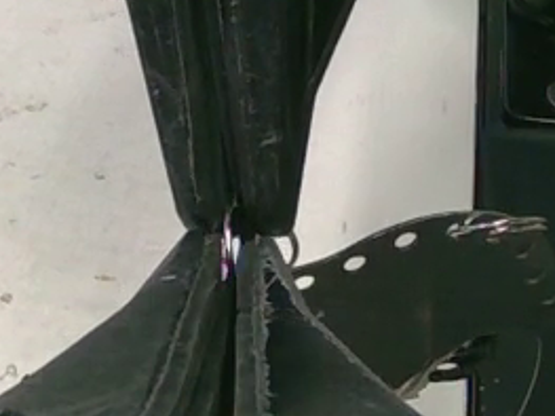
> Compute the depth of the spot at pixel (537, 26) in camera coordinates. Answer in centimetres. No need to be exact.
~49 cm
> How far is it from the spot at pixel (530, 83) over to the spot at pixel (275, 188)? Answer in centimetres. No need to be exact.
~36 cm
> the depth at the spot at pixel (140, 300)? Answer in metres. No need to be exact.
~0.11 m
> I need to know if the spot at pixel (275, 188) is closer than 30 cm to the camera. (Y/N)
Y
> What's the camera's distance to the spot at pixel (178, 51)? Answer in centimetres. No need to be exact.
~14 cm
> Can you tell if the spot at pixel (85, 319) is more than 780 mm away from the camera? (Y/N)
N
